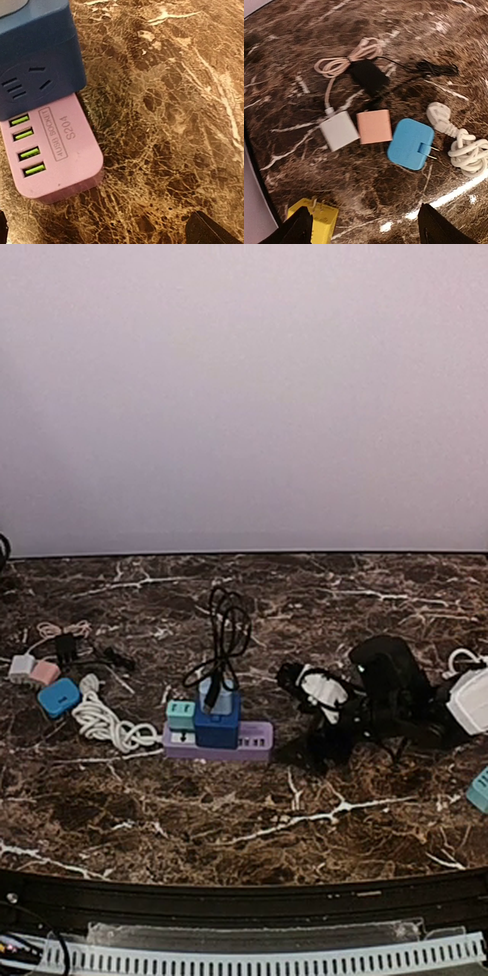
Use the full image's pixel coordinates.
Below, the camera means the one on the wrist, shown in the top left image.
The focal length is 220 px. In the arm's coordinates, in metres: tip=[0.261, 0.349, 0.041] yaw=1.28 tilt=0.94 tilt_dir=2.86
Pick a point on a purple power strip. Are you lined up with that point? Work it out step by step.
Purple power strip: at (61, 156)
Where the gripper would land, going straight down: (98, 225)
Offset right in the image ≈ -0.019 m
Offset up in the image ≈ 0.035 m
Image right, in the arm's axes = (cos(yaw), sin(yaw)) = (cos(1.28), sin(1.28)) = (0.287, 0.958)
Image up, in the arm's axes = (-sin(yaw), cos(yaw)) = (-0.958, 0.287)
Move = offset right · image right + offset up · image up = -0.019 · (0.287, 0.958) + 0.035 · (-0.958, 0.287) = (-0.039, -0.008) m
New position = tip + move = (0.261, 0.349) + (-0.039, -0.008) = (0.222, 0.341) m
Length of the move = √((-0.039)² + (-0.008)²) = 0.040 m
Lined up (within 0.02 m)? 0.040 ≥ 0.02, so no
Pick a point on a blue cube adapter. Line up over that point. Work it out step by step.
Blue cube adapter: at (15, 54)
Where the gripper would land, going straight down: (98, 225)
Offset right in the image ≈ -0.032 m
Offset up in the image ≈ 0.062 m
Image right, in the arm's axes = (cos(yaw), sin(yaw)) = (cos(1.28), sin(1.28)) = (0.287, 0.958)
Image up, in the arm's axes = (-sin(yaw), cos(yaw)) = (-0.958, 0.287)
Move = offset right · image right + offset up · image up = -0.032 · (0.287, 0.958) + 0.062 · (-0.958, 0.287) = (-0.069, -0.013) m
New position = tip + move = (0.261, 0.349) + (-0.069, -0.013) = (0.192, 0.336) m
Length of the move = √((-0.069)² + (-0.013)²) = 0.070 m
Lined up already (within 0.02 m)? 0.070 ≥ 0.02, so no
